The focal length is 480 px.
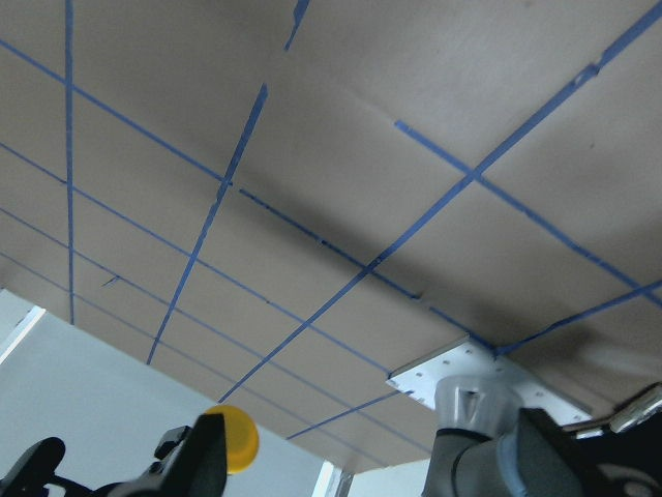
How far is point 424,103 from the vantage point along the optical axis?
0.481m

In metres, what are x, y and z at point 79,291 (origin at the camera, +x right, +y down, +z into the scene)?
(-0.621, 0.105, 1.174)

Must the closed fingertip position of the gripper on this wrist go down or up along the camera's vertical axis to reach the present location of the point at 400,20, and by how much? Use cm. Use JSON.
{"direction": "up", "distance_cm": 26.2}

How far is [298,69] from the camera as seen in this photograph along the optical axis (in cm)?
50.4

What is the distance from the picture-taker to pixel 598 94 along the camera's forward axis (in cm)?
41.7

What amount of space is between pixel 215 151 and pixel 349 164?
0.188 meters

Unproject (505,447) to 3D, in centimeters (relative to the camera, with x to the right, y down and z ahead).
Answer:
(21.4, 24.8, 59.9)

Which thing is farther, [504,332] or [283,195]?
[504,332]

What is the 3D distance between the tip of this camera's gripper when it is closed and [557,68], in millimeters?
377

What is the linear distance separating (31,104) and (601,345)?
0.877m

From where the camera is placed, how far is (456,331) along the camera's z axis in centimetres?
74.9

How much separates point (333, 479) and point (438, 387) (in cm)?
86.1

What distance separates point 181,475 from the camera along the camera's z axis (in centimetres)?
11.2

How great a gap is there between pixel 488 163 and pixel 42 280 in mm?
1147

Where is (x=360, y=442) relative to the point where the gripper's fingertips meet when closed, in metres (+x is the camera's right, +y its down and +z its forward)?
(0.060, 0.454, 1.108)

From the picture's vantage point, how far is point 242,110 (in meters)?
0.570

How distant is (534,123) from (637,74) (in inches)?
3.56

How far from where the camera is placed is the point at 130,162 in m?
0.719

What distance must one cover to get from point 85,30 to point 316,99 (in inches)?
11.48

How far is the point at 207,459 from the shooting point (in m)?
0.125

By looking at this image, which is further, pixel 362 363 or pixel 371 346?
pixel 362 363

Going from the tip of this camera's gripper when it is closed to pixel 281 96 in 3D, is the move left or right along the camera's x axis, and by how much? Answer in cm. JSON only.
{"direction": "left", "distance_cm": 6.9}

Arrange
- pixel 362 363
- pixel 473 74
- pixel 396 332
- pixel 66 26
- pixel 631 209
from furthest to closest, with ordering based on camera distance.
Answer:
pixel 362 363
pixel 396 332
pixel 66 26
pixel 631 209
pixel 473 74

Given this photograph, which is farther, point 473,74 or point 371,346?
point 371,346

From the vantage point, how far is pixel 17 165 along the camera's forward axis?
839 millimetres

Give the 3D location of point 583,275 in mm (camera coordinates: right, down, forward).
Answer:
(300, 33, 575)

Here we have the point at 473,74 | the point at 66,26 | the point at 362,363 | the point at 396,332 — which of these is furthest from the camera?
the point at 362,363
